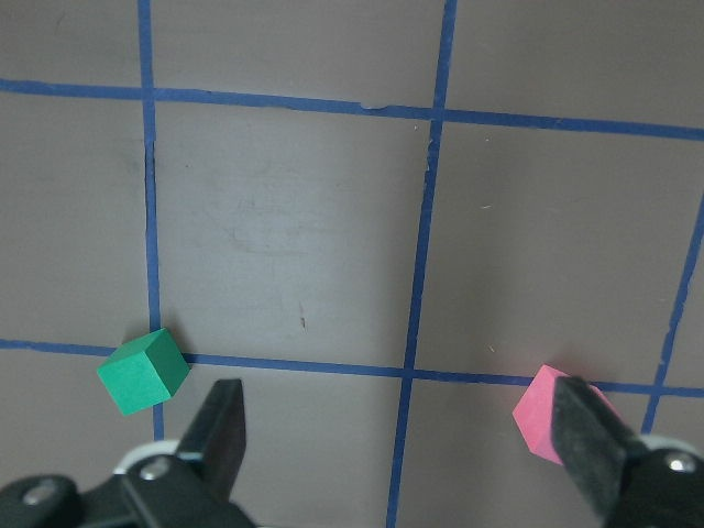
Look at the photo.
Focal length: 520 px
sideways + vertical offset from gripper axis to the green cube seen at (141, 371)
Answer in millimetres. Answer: left: 203 millimetres, down: 109 millimetres
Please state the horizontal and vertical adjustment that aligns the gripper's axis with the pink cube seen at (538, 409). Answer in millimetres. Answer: right: 139 millimetres, down: 150 millimetres
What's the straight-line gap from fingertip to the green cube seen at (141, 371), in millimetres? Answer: ~343 millimetres
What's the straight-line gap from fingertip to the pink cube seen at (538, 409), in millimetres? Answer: ~341 millimetres
